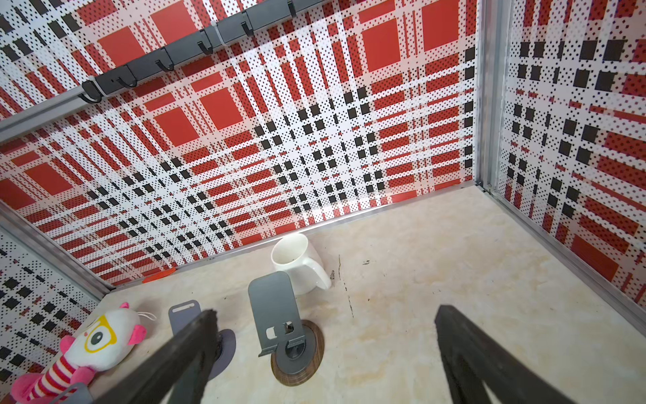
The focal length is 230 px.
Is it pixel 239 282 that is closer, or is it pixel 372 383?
pixel 372 383

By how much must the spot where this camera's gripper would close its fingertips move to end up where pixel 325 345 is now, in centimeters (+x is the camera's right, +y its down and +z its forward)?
(-0.2, 17.9, 27.8)

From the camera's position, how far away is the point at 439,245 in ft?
1.476

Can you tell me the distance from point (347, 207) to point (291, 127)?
263 mm

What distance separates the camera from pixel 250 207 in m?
0.649

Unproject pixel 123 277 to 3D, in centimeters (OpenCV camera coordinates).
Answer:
(-67.1, 24.7, 74.3)

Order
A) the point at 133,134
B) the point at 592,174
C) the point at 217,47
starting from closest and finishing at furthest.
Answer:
the point at 592,174, the point at 217,47, the point at 133,134

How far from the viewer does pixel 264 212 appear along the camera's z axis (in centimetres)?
66.2

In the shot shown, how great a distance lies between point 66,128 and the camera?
0.497 metres

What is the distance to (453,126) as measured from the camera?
53.7 cm

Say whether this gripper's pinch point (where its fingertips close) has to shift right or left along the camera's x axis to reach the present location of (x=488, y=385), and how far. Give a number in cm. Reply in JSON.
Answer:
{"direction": "right", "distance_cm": 5.1}

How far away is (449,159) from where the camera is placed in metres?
0.576

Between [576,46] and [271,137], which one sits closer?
[576,46]

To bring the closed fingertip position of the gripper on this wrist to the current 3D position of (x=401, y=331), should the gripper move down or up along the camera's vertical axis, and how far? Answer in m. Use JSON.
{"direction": "down", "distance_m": 0.145}

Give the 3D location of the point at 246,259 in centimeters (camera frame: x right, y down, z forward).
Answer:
(-21.8, 15.7, 61.2)

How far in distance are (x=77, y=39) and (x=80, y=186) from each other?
1.104 feet

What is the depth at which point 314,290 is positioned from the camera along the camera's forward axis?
18.25 inches

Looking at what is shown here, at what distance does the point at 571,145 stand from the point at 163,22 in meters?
0.719

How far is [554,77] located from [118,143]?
2.824ft

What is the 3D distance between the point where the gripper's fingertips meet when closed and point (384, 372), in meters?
0.300

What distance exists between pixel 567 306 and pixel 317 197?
50.8 cm

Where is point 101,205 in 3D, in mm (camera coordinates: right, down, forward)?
(-607, 20, 605)

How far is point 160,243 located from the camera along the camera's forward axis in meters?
0.690

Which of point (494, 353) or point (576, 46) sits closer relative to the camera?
point (494, 353)

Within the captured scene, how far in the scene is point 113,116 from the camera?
1.614 ft

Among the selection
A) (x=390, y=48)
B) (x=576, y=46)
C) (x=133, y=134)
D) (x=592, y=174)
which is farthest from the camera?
(x=133, y=134)

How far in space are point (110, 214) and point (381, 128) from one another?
2.484 feet
